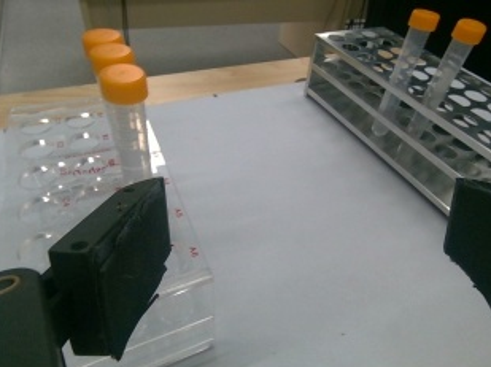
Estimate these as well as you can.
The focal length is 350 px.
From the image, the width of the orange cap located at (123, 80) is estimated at 2.1 cm.
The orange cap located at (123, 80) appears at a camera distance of 15.5 cm.
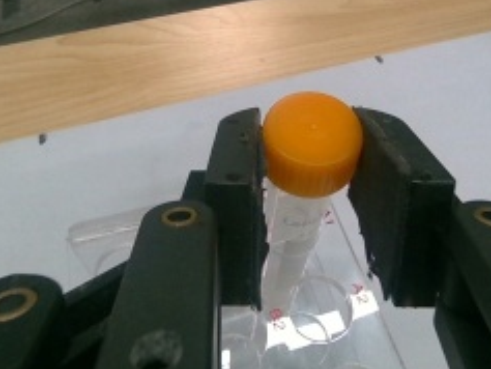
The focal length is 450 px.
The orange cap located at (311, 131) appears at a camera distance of 8.0 cm.
